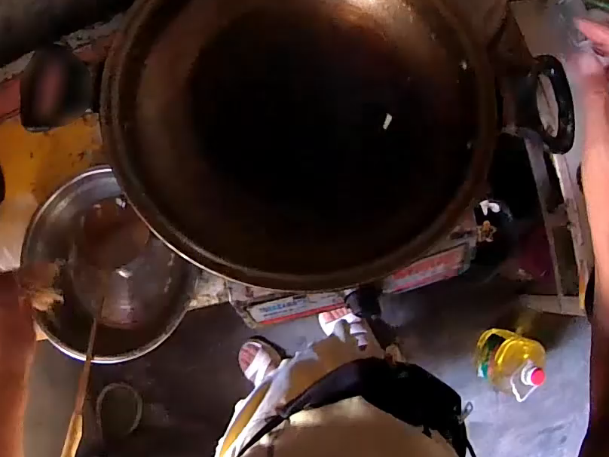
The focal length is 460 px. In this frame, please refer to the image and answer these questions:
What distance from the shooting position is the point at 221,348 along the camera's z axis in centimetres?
141.5

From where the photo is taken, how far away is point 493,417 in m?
1.366

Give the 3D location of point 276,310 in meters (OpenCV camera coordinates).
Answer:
(-0.031, 0.096, 0.542)

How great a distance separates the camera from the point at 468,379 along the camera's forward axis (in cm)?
146.1

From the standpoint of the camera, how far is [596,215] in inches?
11.03

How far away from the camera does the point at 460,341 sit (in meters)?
1.440

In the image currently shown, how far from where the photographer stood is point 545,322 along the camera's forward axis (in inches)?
58.70

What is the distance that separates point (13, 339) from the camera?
383mm

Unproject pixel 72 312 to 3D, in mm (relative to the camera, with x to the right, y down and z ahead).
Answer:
(-328, 126, 599)

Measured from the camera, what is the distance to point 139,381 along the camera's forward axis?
54.06 inches

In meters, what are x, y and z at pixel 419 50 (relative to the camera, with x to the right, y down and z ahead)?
(0.132, -0.184, 0.463)

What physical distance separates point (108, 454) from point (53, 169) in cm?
107.8

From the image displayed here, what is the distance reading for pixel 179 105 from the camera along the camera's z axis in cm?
44.1
